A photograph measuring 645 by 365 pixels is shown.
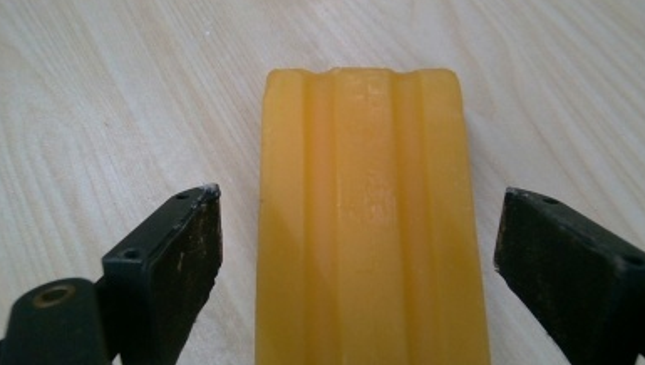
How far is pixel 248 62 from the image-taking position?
0.536 ft

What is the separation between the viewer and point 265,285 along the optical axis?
4.49 inches

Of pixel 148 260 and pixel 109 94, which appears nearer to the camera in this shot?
pixel 148 260

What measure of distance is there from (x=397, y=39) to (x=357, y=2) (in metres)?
0.026

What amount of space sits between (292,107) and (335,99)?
1.6 cm

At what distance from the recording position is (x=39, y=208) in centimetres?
15.0

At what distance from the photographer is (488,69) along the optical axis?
16.4 centimetres

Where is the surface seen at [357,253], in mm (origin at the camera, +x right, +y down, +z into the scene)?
(11, 23, 116)

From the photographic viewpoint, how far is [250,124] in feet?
0.518

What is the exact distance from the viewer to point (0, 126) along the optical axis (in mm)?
157

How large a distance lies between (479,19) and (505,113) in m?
0.047

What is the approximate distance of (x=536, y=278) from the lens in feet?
0.260

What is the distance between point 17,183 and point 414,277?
16.4cm

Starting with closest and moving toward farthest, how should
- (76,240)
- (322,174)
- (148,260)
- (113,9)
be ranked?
(148,260)
(322,174)
(76,240)
(113,9)

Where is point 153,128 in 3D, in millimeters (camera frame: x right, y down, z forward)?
(-73, -24, 157)

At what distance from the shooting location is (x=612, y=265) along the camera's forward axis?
6.1 cm

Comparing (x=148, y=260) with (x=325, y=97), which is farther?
(x=325, y=97)

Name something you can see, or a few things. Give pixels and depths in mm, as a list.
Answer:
- orange ridged block (369, 228): 118 mm
